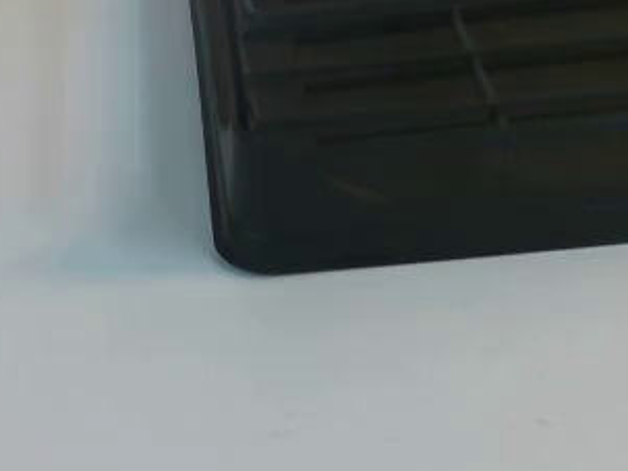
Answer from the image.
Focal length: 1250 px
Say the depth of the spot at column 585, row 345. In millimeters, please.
340 mm.
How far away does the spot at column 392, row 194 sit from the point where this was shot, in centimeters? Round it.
36 cm.
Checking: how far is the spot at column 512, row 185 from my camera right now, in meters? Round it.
0.36 m.
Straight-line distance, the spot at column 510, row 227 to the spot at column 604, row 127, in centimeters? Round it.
4 cm.
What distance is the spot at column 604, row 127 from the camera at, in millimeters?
356 mm.
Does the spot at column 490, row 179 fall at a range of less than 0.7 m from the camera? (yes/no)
Yes.
